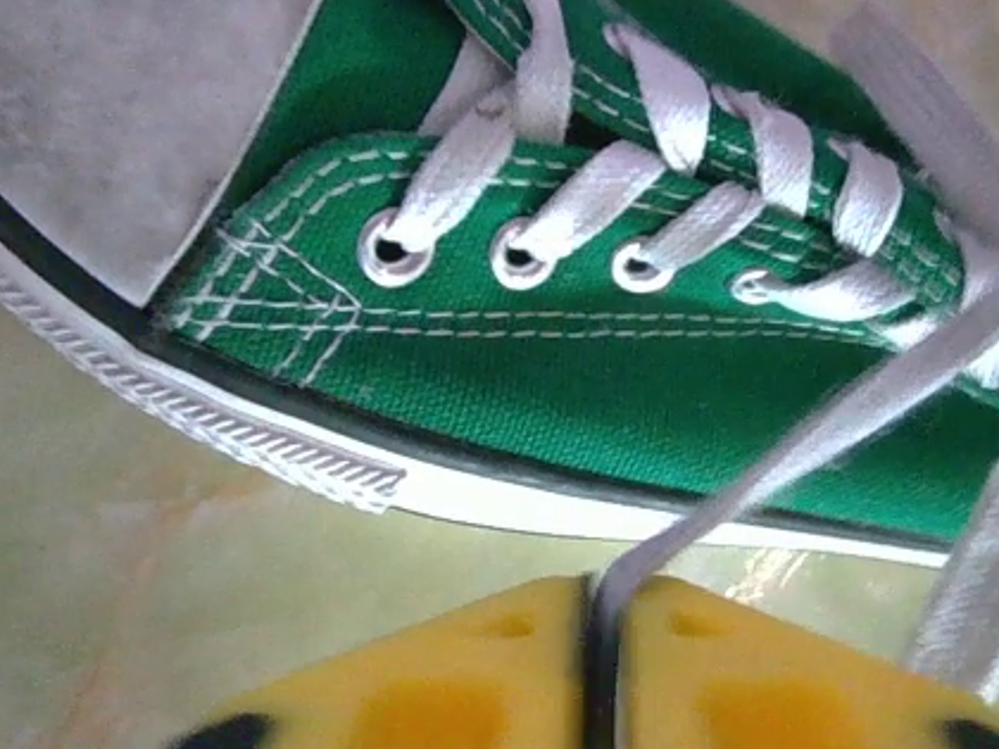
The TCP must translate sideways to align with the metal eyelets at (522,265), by 10 mm to the left.
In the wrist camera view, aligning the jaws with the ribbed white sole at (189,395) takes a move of 46 mm to the left and 11 mm up.
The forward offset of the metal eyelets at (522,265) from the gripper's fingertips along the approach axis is 29 mm.
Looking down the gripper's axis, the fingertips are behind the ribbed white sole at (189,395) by 13 mm.
